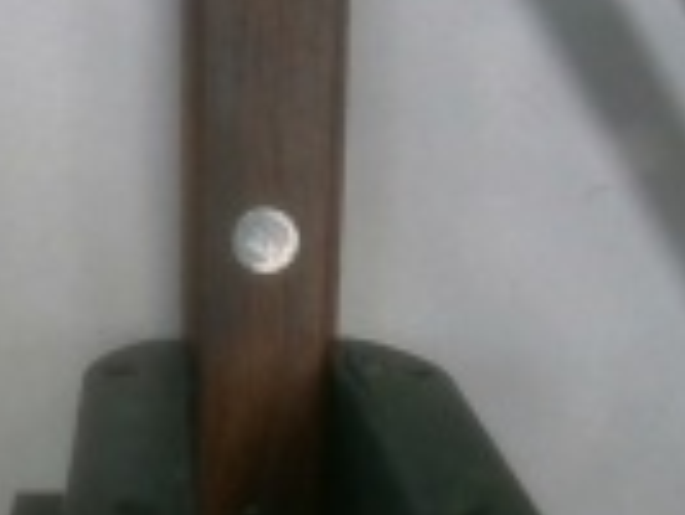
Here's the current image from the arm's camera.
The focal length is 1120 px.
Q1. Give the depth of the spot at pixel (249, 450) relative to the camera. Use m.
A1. It's 0.083 meters away.

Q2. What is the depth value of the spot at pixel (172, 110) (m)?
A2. About 0.109 meters from the camera.

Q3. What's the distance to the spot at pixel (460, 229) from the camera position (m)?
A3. I'd say 0.113 meters.

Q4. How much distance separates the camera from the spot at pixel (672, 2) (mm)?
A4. Close to 117 millimeters.

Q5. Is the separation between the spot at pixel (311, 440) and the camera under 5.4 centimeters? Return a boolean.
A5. false

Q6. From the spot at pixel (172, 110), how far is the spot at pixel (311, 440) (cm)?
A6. roughly 4.0 centimeters

